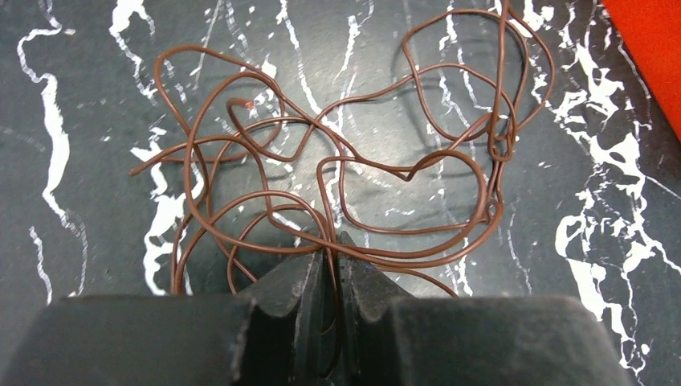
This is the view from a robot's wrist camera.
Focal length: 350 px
distance camera the spot at (x=337, y=178)
(in mm) Just the number. 155
Find the distance between the spot at (x=275, y=99) and the spot at (x=321, y=240). (in mm) Just the number. 69
What's the straight distance from the spot at (x=538, y=228) over to the spot at (x=337, y=178)? (in mm) Just the number. 100
Which object lies further away from the lens, the spot at (x=538, y=228) or the spot at (x=125, y=235)? spot at (x=538, y=228)
How far off is the spot at (x=415, y=288) from the spot at (x=334, y=182)? (in mm) Just the number. 59
What's the camera depth reading for the spot at (x=321, y=240)? (in mm) Just the number. 128
What's the camera's distance to the spot at (x=334, y=182)? (in mm) Just the number. 155
